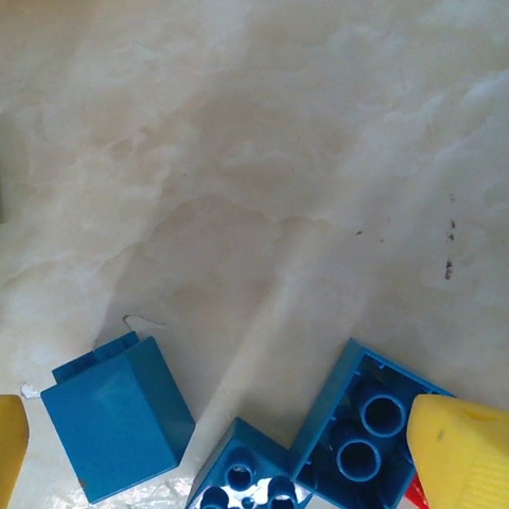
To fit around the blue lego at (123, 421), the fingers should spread 4.2 cm.
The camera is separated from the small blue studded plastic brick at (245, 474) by 13.6 cm.
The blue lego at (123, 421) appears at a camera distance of 12.8 cm.
